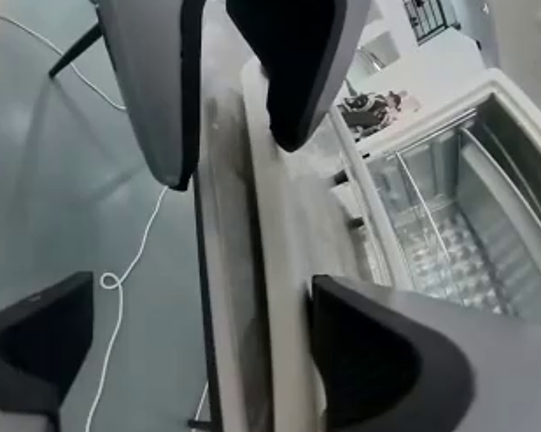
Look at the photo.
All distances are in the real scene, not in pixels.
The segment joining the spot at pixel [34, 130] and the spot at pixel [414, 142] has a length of 99.2cm.
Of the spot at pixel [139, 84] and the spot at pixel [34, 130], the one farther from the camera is the spot at pixel [34, 130].
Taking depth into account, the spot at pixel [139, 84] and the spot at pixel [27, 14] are 131.6cm apart.
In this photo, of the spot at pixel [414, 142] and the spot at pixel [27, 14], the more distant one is the spot at pixel [27, 14].
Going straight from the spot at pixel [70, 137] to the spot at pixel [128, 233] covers 40.7cm.
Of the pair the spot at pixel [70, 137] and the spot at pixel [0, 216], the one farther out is the spot at pixel [70, 137].
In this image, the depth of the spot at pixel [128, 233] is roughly 84.6cm.
